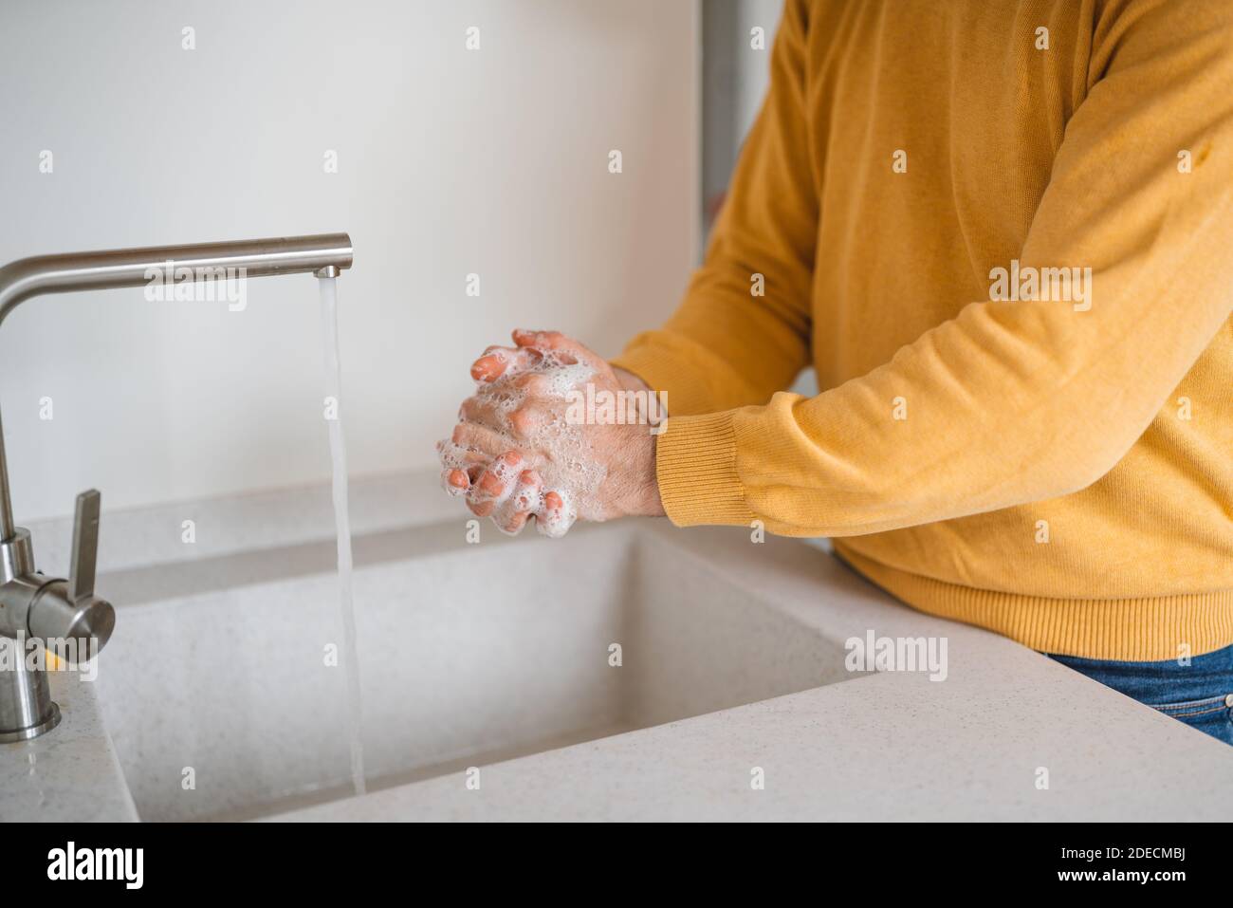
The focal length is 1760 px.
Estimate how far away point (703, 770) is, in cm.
98.7
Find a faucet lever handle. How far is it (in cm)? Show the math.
Pixel: (84, 546)
Endpoints: (79, 601), (90, 489)
Apparent span = √((90 - 79)² + (601 - 489)²) = 113 px
Real span ≈ 6.6 cm
Distance from the camera = focal length × real span / apparent span = 1760 × 6.6 / 113 = 102.8 cm
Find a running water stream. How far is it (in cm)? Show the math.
Pixel: (340, 526)
Endpoints: (325, 278), (358, 792)
Apparent span = √((358 - 325)² + (792 - 278)²) = 515 px
Real span ≈ 33.7 cm
Distance from the camera = focal length × real span / apparent span = 1760 × 33.7 / 515 = 115.2 cm
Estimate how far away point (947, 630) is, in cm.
115.8
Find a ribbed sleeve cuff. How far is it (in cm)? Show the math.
Pixel: (701, 472)
Endpoints: (670, 399), (713, 523)
Apparent span = √((713 - 670)² + (523 - 399)²) = 131 px
Real span ≈ 8.1 cm
Distance from the camera = focal length × real span / apparent span = 1760 × 8.1 / 131 = 108.8 cm
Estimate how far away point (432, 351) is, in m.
1.38
